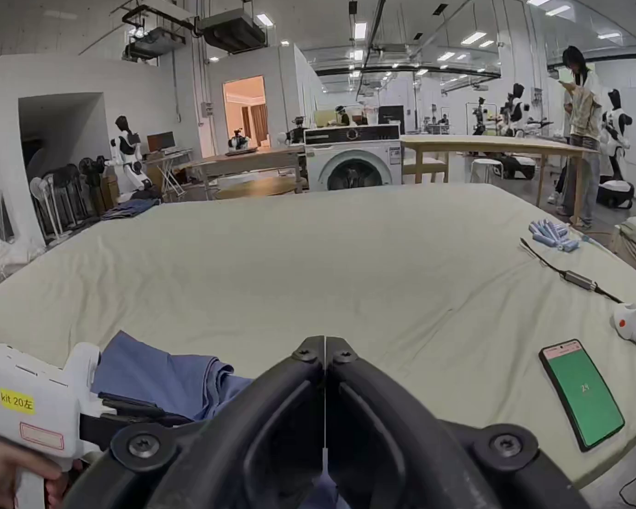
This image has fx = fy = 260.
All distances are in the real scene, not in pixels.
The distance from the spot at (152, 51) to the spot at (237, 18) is 2.22 meters.
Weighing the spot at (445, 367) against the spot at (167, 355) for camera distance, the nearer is the spot at (445, 367).
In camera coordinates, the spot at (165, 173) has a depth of 4.23 meters.
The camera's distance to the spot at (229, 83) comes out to 5.44 meters.
